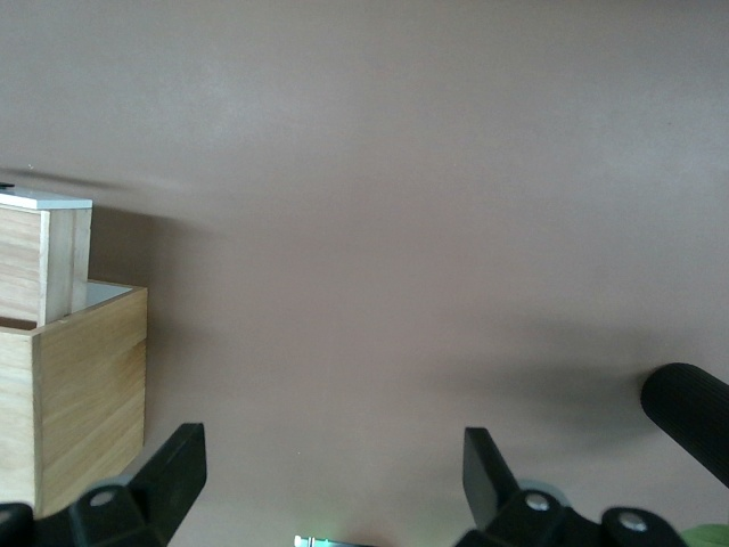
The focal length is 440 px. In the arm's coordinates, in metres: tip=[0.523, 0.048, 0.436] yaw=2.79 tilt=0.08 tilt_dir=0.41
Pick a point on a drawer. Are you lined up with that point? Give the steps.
Drawer: pixel (40, 256)
Where the gripper would land: (375, 263)
Offset right in the image ≈ -0.319 m
Offset up in the image ≈ 0.034 m
Image right, in the arm's axes = (cos(yaw), sin(yaw)) = (cos(2.79), sin(2.79)) = (-0.939, 0.344)
Image up, in the arm's axes = (-sin(yaw), cos(yaw)) = (-0.344, -0.939)
Move = offset right × image right + offset up × image up = -0.319 × (-0.939, 0.344) + 0.034 × (-0.344, -0.939) = (0.288, -0.142) m
Target = tip + move = (0.523, 0.048) + (0.288, -0.142) = (0.811, -0.094) m
Length of the move = √(0.288² + (-0.142)²) = 0.321 m
Lined up (within 0.02 m)? 0.321 ≥ 0.02, so no
